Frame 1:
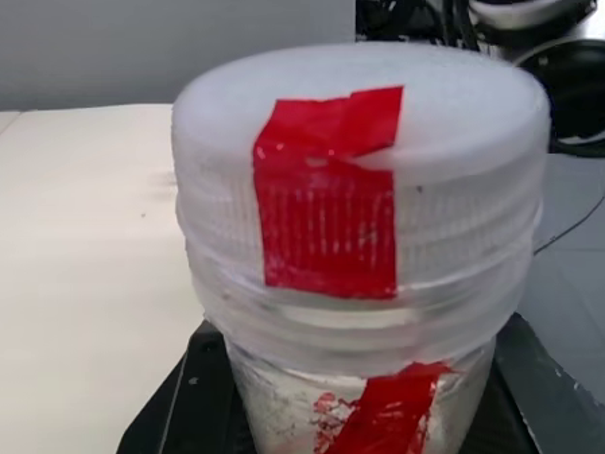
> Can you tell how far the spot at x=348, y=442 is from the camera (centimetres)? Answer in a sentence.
The spot at x=348, y=442 appears at a camera distance of 5.9 centimetres.
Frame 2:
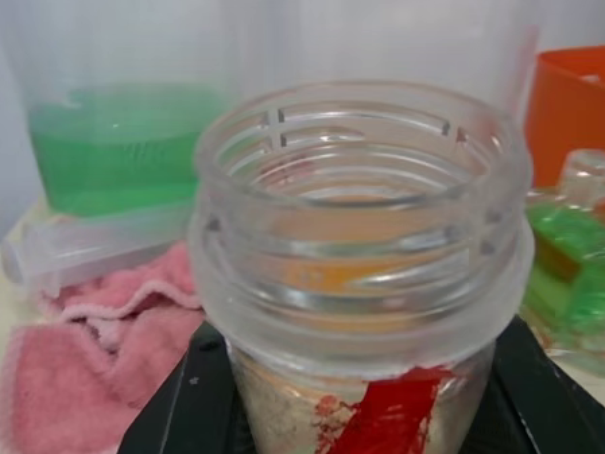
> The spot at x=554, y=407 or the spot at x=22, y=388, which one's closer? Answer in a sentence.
Of the spot at x=22, y=388 and the spot at x=554, y=407, the shallower in depth is the spot at x=554, y=407.
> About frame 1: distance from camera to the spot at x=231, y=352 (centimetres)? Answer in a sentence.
The spot at x=231, y=352 sits 6.4 centimetres from the camera.
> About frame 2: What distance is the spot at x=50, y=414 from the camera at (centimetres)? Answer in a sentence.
Seen from the camera, the spot at x=50, y=414 lies at a depth of 27.2 centimetres.
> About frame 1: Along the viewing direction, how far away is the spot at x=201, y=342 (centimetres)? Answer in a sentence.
The spot at x=201, y=342 has a depth from the camera of 7.1 centimetres.
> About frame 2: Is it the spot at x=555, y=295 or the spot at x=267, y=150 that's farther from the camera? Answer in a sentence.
Of the spot at x=555, y=295 and the spot at x=267, y=150, the camera is farther from the spot at x=555, y=295.
